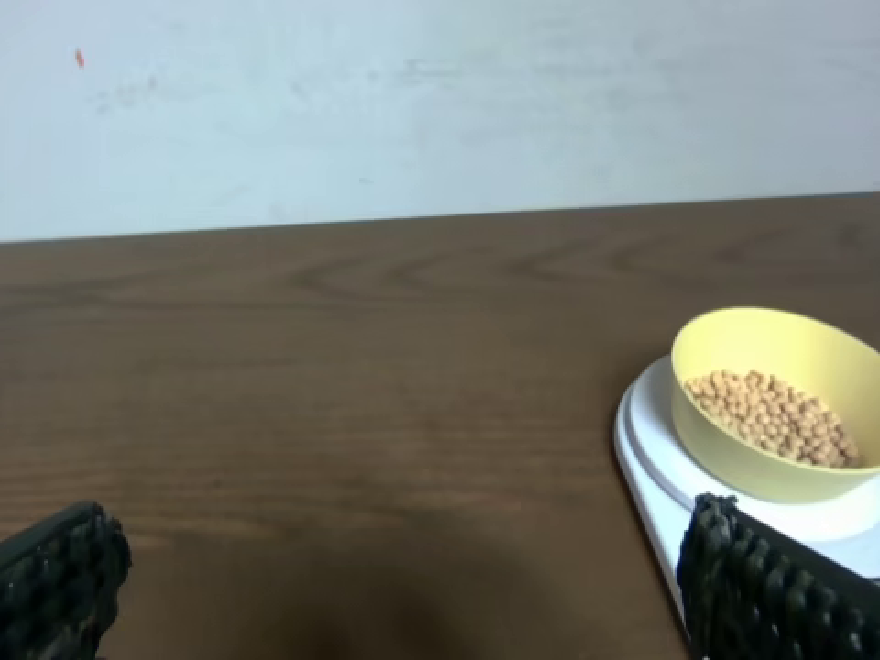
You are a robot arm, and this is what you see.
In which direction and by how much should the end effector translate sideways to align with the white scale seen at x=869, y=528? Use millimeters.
Best guess: 240 millimeters to the right.

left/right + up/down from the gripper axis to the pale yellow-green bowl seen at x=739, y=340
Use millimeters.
It's 200 millimeters to the right and 90 millimeters down in the gripper's frame.

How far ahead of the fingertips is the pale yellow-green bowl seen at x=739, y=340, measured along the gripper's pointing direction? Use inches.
Close to 9.7 inches.

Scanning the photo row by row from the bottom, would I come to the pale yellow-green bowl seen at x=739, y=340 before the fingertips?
No.

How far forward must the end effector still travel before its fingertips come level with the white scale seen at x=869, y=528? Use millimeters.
It's 159 millimeters.

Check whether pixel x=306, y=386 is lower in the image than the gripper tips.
No.

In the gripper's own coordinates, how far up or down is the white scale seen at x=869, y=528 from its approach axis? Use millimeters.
The up/down move of the end effector in its own frame that lines it up with the white scale seen at x=869, y=528 is 155 millimeters down.

